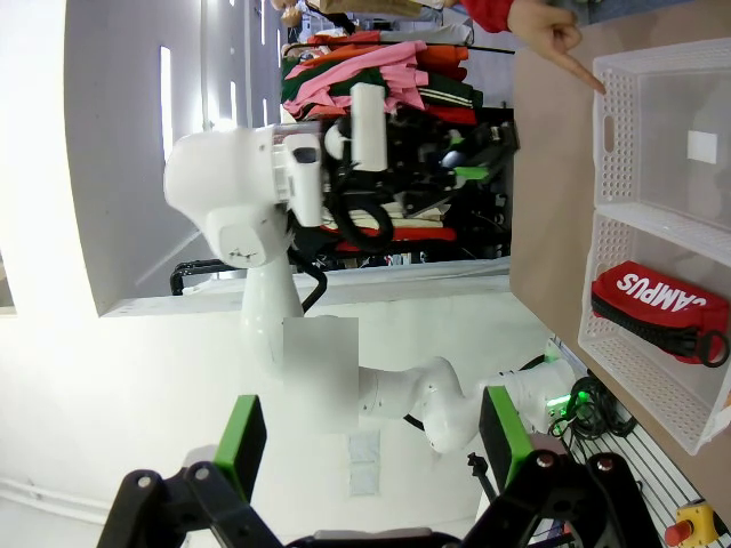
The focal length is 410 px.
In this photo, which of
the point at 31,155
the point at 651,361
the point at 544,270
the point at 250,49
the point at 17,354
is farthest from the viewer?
the point at 250,49

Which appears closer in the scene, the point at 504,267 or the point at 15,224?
the point at 15,224

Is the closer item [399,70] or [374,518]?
[399,70]

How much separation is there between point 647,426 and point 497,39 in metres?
2.717

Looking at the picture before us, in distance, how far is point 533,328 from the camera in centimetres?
210.9

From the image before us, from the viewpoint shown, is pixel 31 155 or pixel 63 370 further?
pixel 63 370

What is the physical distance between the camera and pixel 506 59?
7.548ft

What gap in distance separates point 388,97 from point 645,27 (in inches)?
51.55

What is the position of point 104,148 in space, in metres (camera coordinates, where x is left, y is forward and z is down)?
(1.364, 1.780, -0.683)

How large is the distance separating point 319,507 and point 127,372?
125.8cm

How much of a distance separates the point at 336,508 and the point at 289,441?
574mm

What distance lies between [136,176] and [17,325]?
1.139 meters

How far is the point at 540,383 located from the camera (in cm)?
92.5

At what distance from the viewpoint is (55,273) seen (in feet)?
5.234

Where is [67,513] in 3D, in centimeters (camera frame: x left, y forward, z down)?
(218.7, 210.2, 170.8)

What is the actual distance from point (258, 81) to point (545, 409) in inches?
225.93

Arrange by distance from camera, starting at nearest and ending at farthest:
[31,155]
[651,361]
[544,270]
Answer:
[651,361]
[544,270]
[31,155]

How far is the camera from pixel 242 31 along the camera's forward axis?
468.1cm

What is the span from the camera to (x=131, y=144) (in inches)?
82.79

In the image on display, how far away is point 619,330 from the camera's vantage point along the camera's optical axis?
569 mm

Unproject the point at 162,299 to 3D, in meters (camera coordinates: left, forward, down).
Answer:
(1.038, 1.937, 0.099)

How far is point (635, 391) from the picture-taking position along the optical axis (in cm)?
44.4

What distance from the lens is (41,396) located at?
1.810m
